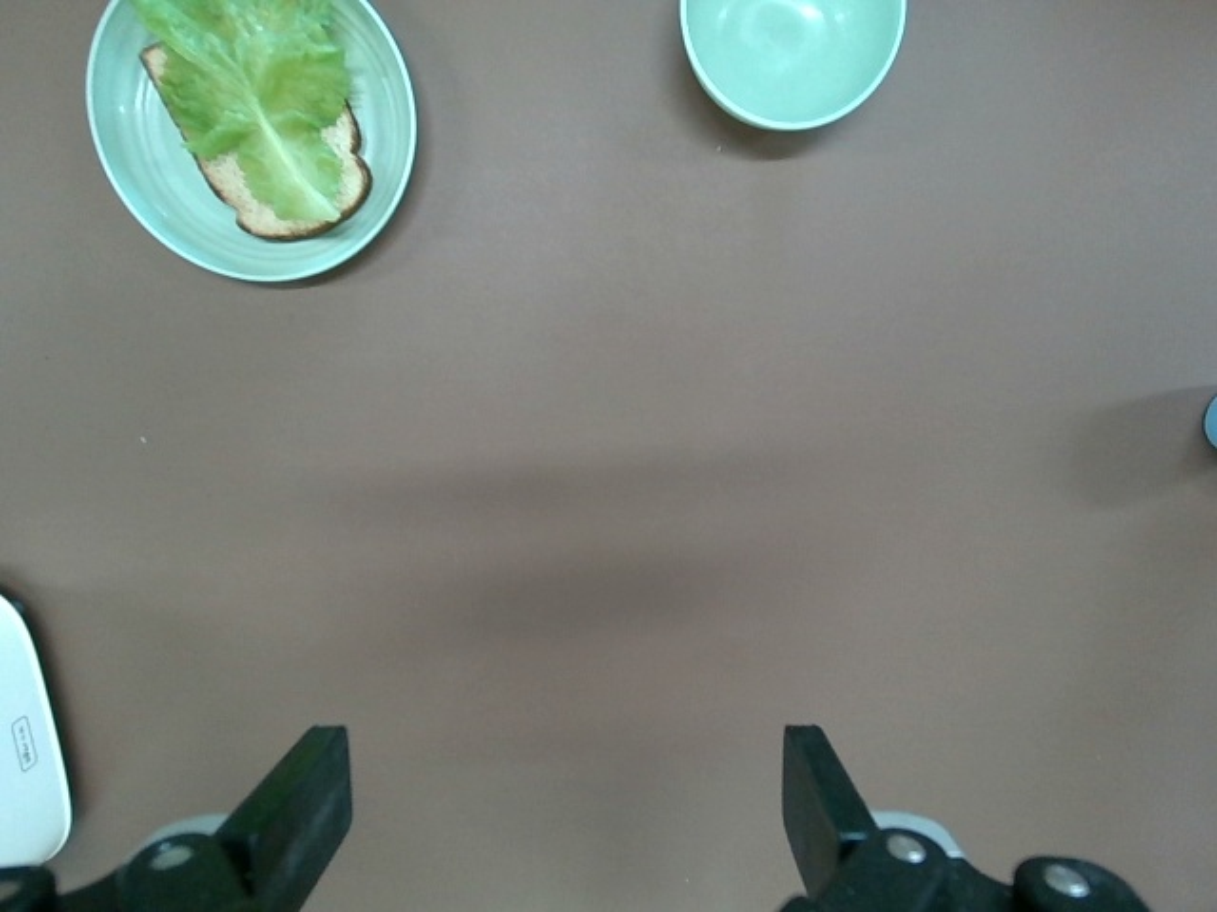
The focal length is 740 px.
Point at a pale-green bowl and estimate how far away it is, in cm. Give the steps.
Location: (784, 65)
Endpoints: (693, 65), (890, 65)
Size in the image = 890 - 693 = 197 px
Physical size ≈ 12.0 cm
Distance = focal length × physical size / size in the image = 740 × 12.0 / 197 = 45.1 cm
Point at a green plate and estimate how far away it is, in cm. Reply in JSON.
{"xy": [154, 175], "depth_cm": 47.3}
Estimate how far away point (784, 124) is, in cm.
45.0
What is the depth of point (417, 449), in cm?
52.8
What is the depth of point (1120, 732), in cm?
60.0
